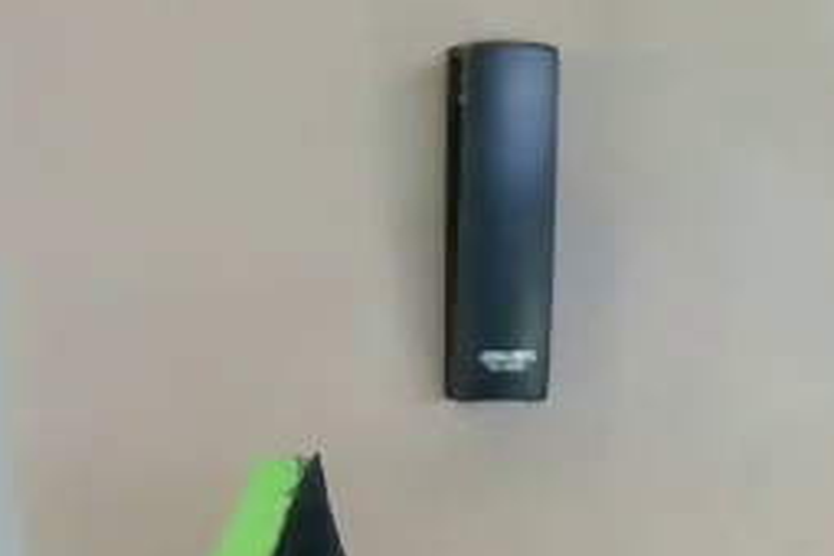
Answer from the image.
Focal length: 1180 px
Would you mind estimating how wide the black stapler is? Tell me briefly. Around 3.4 centimeters, I'd say.
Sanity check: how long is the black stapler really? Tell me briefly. It measures roughly 11.0 centimeters.
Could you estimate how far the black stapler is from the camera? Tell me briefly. 35.3 centimeters.
